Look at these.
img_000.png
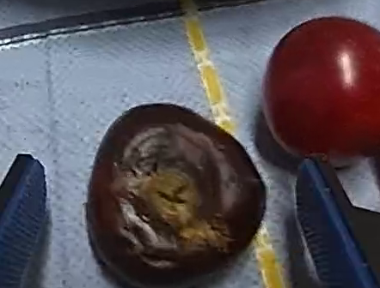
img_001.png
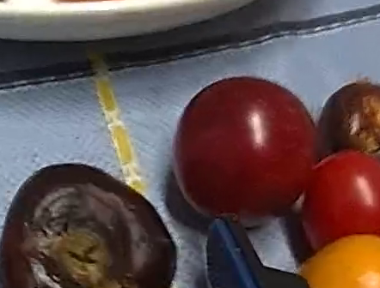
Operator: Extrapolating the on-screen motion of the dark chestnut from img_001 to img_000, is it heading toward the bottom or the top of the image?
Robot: the top
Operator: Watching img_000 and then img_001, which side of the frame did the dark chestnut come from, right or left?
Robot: right
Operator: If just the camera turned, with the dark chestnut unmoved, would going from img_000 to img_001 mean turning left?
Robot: no
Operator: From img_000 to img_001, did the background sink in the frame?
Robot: yes
